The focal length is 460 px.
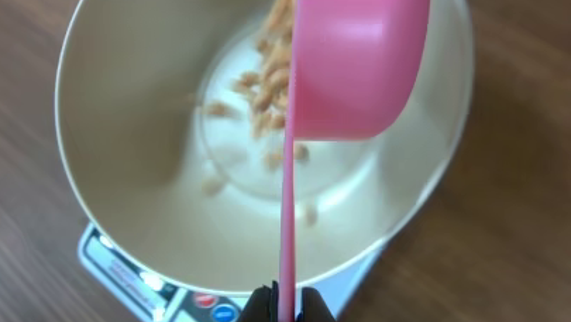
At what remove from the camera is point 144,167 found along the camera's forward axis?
0.745ft

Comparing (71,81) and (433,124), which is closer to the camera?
(433,124)

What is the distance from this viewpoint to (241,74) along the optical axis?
0.806 ft

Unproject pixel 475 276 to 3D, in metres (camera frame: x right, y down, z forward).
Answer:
(0.097, 0.058, 0.234)

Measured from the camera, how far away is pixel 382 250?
24.8 cm

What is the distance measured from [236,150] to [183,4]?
0.079 m

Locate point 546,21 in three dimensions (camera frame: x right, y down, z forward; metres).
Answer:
(0.139, -0.074, 0.238)

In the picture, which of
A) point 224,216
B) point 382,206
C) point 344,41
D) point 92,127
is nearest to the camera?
point 344,41

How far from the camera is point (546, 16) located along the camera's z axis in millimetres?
239

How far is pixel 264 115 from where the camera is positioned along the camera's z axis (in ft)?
0.793

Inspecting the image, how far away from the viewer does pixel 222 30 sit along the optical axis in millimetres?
241

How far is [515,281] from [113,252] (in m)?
0.222

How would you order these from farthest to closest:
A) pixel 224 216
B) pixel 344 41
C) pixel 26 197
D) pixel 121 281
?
pixel 26 197 > pixel 121 281 > pixel 224 216 > pixel 344 41

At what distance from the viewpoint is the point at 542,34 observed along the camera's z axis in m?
0.238

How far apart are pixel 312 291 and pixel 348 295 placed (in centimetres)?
14.9

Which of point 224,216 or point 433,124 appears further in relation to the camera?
point 224,216

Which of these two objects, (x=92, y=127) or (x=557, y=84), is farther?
(x=557, y=84)

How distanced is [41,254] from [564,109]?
1.082 feet

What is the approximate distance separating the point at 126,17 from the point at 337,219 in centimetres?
13.7

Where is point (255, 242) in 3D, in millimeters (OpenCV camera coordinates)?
(-13, 37, 210)

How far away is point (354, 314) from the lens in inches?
9.77

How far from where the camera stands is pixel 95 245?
279mm

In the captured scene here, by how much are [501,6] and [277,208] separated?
0.164m
